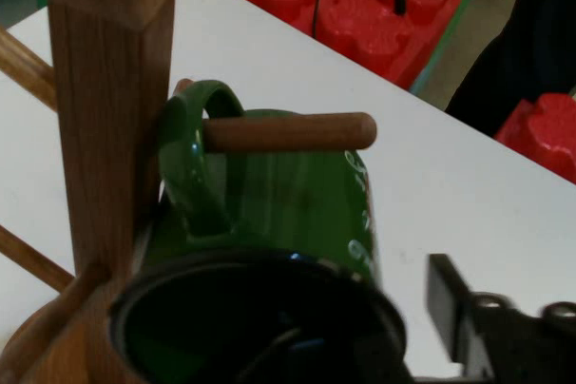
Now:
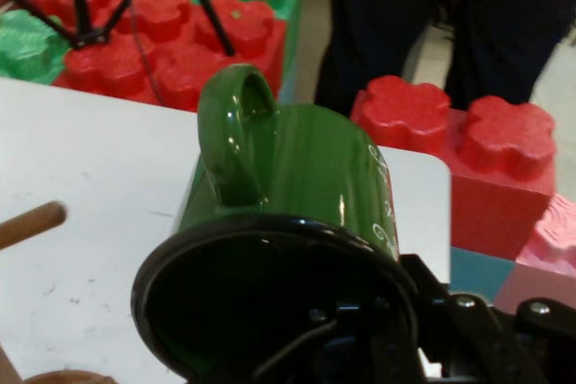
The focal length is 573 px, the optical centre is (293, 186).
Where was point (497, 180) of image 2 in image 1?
out of view
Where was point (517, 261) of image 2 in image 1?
out of view
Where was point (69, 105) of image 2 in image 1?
[228, 9]
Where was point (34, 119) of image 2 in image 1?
[190, 10]
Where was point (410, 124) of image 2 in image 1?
[575, 156]
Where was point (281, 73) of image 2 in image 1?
[432, 52]
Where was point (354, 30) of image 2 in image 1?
[537, 33]
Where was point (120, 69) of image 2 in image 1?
out of view
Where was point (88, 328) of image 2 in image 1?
hidden
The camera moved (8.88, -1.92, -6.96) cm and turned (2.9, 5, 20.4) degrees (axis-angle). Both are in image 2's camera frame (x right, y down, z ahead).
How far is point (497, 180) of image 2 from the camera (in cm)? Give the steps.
Same point in image 1: out of view, so can't triangulate
Depth by eye ≈ 80.5 cm
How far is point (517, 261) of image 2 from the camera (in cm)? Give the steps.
Same point in image 1: out of view, so can't triangulate
Depth by eye ≈ 90.0 cm
